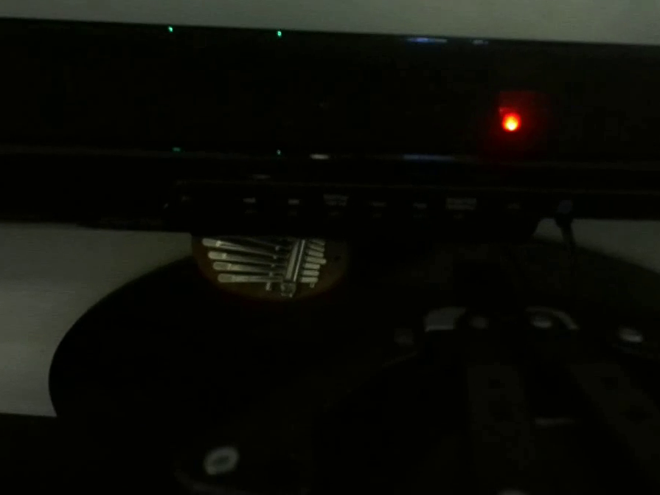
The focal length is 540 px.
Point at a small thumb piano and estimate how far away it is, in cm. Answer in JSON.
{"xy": [271, 266], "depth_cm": 23.9}
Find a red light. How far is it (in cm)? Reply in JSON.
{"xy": [511, 122], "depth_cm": 16.6}
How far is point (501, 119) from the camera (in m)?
0.166
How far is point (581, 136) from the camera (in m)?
0.166
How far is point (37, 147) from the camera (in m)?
0.155
